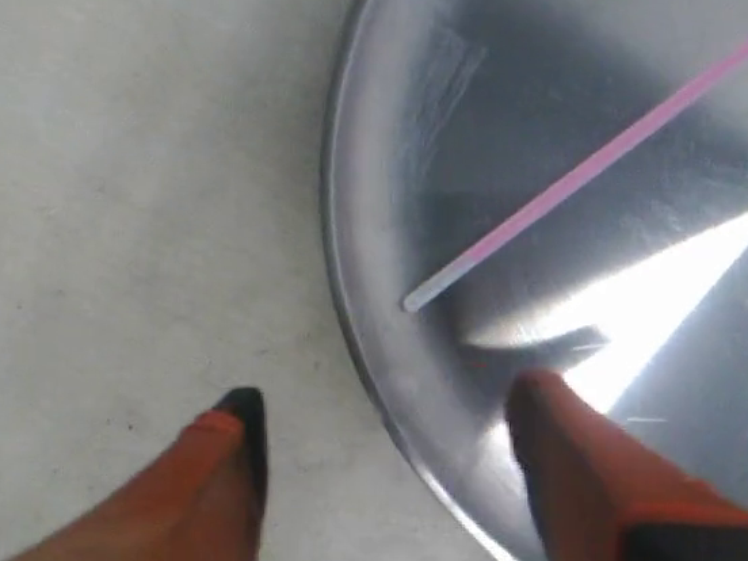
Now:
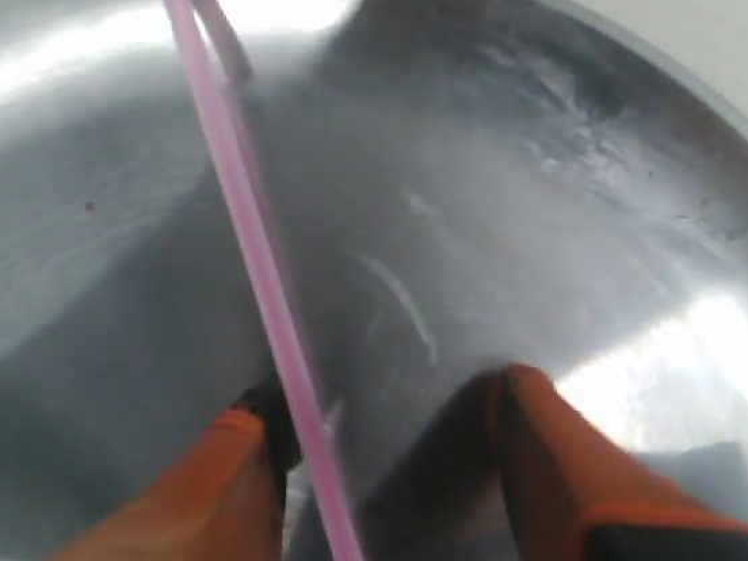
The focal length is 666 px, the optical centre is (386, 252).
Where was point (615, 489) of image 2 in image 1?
on the gripper
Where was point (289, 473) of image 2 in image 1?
on the gripper
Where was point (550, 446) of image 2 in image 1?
on the gripper
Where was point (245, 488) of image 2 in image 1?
on the gripper
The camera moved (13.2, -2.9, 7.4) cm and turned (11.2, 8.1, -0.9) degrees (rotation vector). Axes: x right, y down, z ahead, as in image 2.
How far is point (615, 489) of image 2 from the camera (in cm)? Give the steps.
In image 1: it moves with the camera, so can't triangulate
Estimated depth ≈ 8.2 cm
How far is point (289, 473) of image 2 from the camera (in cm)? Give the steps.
In image 1: it moves with the camera, so can't triangulate
Estimated depth ≈ 12.1 cm
